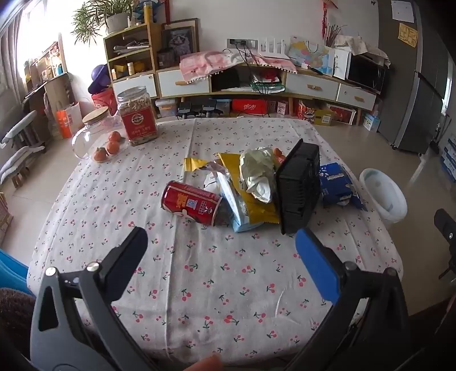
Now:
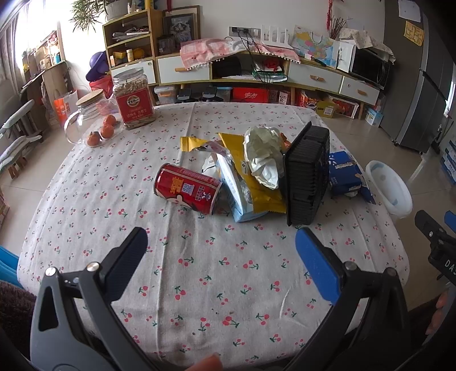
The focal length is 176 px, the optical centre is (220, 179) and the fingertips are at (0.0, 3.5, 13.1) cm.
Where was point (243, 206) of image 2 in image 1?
[241, 218]
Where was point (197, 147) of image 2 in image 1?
[199, 168]
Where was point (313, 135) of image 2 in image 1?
[303, 152]
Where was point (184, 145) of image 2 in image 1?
[187, 165]
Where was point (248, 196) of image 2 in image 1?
[245, 209]
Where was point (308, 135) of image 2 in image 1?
[298, 153]
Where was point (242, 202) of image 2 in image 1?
[240, 214]
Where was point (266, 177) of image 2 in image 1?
[260, 192]
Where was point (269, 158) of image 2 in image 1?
[262, 176]
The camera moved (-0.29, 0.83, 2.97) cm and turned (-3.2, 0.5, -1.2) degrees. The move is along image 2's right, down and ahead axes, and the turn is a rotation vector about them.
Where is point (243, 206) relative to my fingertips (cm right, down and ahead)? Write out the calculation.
Match in image 1: (241, 218)
Lens distortion: small
Without the rotation = (241, 218) rotated by (3.2, -0.5, 1.2) degrees = (239, 208)
Disparity in x = 239 - 243 = -4 px, too small to triangulate
Depth by eye ≈ 21.0 cm
Right of the camera = (x - centre x) * depth / focal length = (243 - 220) * 21.0 / 176 = 2.7 cm
Down from the camera = (y - centre y) * depth / focal length = (206 - 179) * 21.0 / 176 = 3.2 cm
Offset = (right, down, depth) - fingertips = (2.7, 3.2, 21.0) - (0.0, 3.5, 13.1) = (2.7, -0.3, 7.9) cm
Between the fingers? no
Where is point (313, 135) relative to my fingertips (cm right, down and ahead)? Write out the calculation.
Match in image 1: (303, 152)
Lens distortion: too large to triangulate
Depth by eye ≈ 19.7 cm
Right of the camera ≈ 11.9 cm
Down from the camera ≈ -5.7 cm
Offset = (right, down, depth) - fingertips = (11.9, -5.7, 19.7) - (0.0, 3.5, 13.1) = (11.9, -9.2, 6.6) cm
Between the fingers? no
